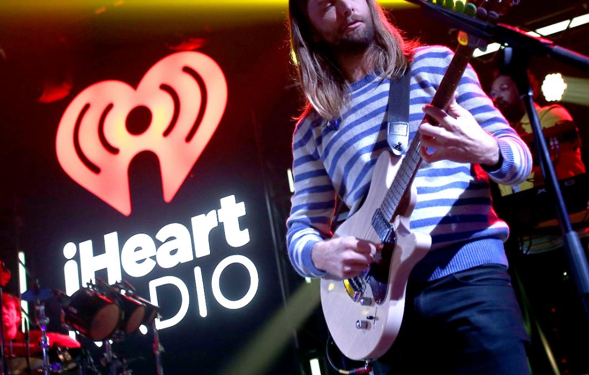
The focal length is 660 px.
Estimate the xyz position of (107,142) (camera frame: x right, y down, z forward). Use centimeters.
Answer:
(-226, -54, 803)

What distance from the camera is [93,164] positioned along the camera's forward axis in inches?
316

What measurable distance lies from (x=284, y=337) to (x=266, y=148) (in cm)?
199

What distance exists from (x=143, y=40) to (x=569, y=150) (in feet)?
17.7

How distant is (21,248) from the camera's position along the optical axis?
8.28m

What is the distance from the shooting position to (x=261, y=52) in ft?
24.4

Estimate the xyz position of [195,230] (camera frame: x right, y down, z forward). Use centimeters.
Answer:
(-109, 48, 732)

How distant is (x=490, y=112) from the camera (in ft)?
6.44

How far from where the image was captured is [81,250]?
7.94 meters

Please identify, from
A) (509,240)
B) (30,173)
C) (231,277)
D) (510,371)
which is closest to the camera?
(510,371)

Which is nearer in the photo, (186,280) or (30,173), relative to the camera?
(186,280)

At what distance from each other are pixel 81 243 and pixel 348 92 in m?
6.39

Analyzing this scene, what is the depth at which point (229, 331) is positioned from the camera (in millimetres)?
6866

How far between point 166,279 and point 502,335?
19.5 ft

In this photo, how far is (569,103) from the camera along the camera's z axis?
7.41 m

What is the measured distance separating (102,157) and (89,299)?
2.30 metres

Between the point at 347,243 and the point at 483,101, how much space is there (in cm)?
60

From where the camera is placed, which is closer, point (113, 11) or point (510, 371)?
point (510, 371)

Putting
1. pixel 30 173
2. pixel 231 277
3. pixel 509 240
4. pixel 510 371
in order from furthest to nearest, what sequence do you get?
1. pixel 30 173
2. pixel 231 277
3. pixel 509 240
4. pixel 510 371

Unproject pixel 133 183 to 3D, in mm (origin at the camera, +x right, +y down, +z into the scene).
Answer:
(-1900, -50, 7854)

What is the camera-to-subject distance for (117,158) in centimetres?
792

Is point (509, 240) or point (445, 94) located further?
point (509, 240)

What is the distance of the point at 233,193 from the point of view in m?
7.21
